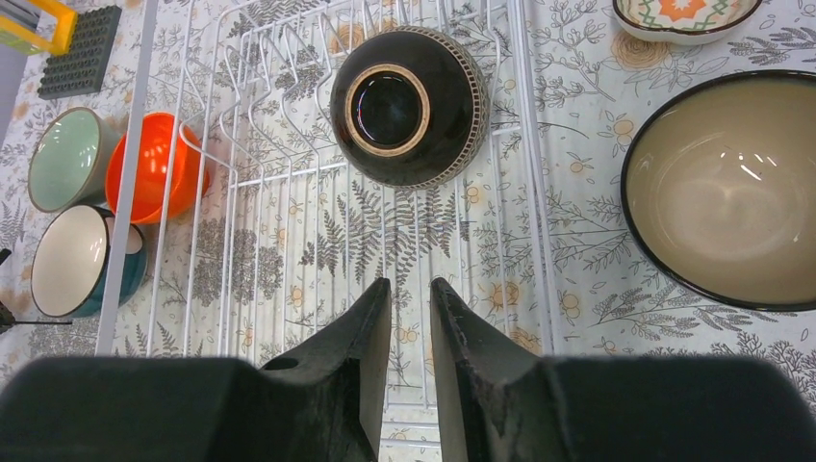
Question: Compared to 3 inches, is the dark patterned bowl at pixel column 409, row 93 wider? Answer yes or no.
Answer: yes

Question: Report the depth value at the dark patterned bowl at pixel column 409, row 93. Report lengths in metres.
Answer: 0.242 metres

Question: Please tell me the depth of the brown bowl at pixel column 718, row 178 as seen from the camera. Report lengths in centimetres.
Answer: 25.4 centimetres

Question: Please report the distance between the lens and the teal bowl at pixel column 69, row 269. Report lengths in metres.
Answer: 0.413 metres

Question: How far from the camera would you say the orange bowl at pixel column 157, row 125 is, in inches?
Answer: 16.4 inches

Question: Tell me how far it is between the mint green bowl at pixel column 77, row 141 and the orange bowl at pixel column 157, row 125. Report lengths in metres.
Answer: 0.138 metres

